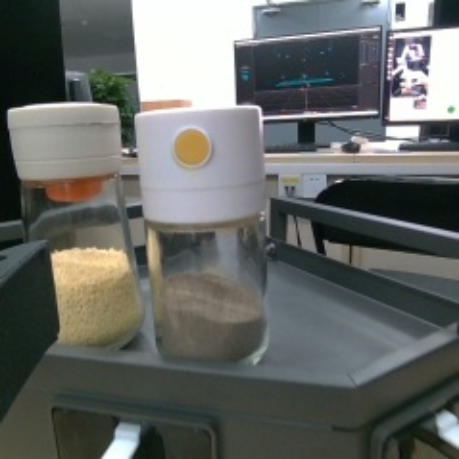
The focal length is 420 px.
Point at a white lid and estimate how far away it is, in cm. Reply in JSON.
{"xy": [64, 133], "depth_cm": 21.7}
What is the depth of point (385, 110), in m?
1.649
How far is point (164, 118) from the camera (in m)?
0.180
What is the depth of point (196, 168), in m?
0.181
